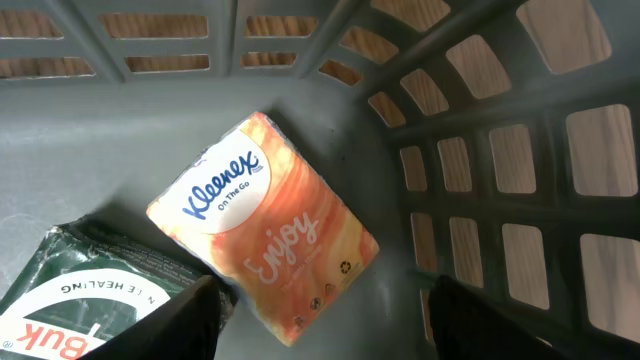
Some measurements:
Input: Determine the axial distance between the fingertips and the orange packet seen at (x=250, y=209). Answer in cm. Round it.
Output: 3cm.
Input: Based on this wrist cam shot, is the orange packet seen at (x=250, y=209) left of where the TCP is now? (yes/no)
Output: Yes.
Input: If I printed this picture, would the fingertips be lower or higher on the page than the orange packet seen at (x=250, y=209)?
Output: Lower.
